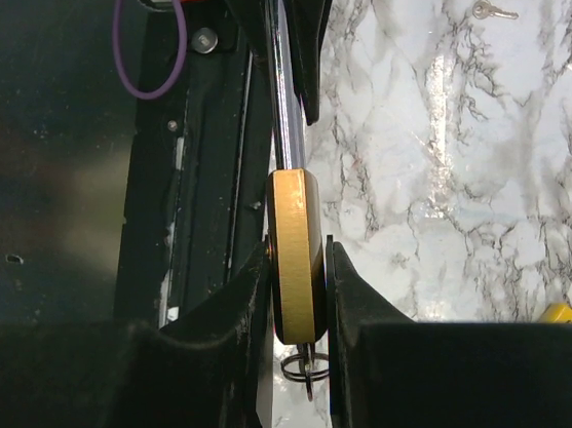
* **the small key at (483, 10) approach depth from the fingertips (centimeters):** 32.5
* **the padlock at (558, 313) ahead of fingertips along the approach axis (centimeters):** 6.4
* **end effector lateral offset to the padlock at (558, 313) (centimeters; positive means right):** +21.3
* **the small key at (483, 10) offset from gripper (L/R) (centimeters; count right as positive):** +17.4
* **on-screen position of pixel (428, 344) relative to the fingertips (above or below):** below
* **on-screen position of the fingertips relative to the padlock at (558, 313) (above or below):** above
